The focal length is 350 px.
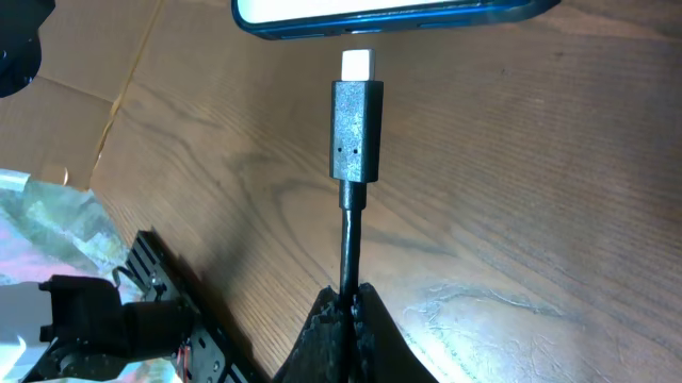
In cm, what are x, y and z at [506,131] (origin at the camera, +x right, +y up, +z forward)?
(12.5, 4.3, 25.5)

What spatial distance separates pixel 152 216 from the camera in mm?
559

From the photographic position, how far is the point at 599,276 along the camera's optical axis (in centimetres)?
20.4

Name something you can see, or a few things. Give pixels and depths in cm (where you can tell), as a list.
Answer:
- charger (357, 127): 8.9 cm
- phone (394, 13)

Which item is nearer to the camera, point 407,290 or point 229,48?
point 407,290

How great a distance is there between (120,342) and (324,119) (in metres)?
0.294

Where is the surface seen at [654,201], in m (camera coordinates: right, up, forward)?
(0.182, -0.007, 0.196)

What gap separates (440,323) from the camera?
0.830 ft

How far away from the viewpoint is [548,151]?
235mm

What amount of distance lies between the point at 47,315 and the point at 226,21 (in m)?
0.465

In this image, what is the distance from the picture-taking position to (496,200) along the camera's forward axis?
249mm

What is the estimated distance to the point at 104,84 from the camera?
0.748 m

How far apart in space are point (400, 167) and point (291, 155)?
5.50 inches

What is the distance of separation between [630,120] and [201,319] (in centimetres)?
41.7

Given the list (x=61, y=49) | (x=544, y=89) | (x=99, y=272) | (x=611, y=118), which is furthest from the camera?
(x=99, y=272)

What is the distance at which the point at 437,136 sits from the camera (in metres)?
0.288

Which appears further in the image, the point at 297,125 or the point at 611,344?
the point at 297,125

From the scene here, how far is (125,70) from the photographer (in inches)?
30.09
